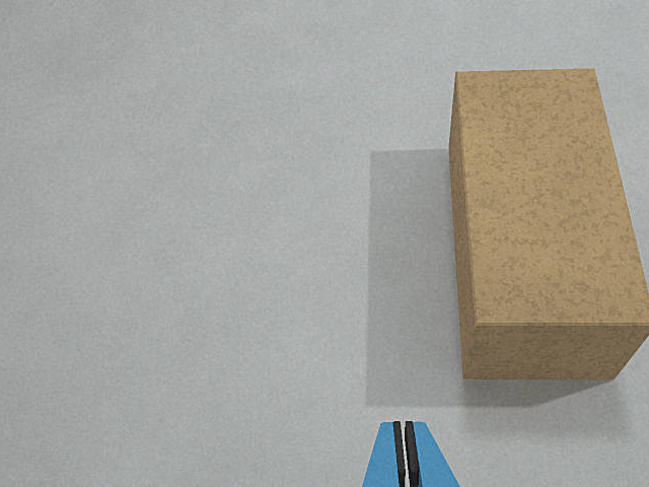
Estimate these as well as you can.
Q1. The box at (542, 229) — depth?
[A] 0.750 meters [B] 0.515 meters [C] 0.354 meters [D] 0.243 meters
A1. [D]

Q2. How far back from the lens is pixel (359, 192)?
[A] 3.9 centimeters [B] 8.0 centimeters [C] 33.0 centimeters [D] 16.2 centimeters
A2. [C]

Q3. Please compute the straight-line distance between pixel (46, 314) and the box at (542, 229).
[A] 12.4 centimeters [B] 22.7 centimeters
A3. [B]

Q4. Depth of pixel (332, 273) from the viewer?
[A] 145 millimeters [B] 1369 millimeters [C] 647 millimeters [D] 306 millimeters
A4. [D]

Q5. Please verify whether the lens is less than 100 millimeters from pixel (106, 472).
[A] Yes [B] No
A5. [B]

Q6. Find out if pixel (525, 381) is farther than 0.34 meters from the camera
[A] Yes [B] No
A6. [B]

